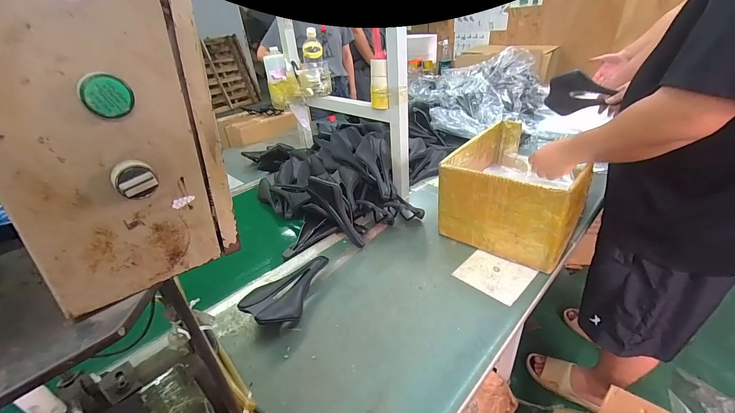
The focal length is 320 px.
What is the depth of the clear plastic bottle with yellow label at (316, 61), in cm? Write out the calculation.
Edge pixels: (306, 29), (323, 96)
Actual size ~ 25.0 cm
Size in the image = sqrt((323 - 306)**2 + (96 - 29)**2) = 69 px
Distance from the camera = focal length * actual size / size in the image = 320 * 25.0 / 69 = 115.9 cm
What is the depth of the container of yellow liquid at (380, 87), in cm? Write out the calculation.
Edge pixels: (378, 59), (380, 109)
Actual size ~ 15.1 cm
Size in the image = sqrt((380 - 378)**2 + (109 - 59)**2) = 50 px
Distance from the camera = focal length * actual size / size in the image = 320 * 15.1 / 50 = 96.6 cm
